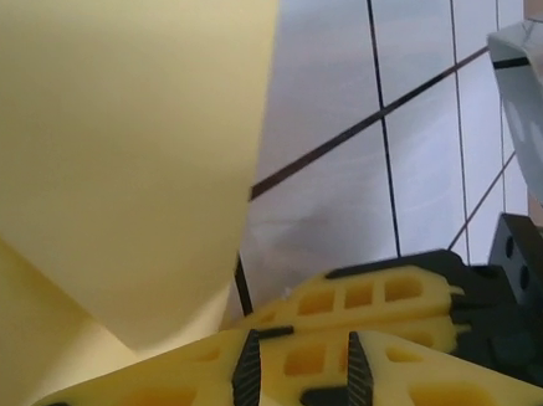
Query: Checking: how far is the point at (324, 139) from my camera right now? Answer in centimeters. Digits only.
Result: 17.0
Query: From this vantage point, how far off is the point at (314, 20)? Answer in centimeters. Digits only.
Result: 15.9
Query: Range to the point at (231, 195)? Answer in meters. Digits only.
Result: 0.135
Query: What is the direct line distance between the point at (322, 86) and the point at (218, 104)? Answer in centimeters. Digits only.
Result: 5.1
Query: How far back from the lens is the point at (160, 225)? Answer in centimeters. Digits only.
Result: 11.7
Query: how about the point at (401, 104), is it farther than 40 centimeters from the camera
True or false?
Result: false
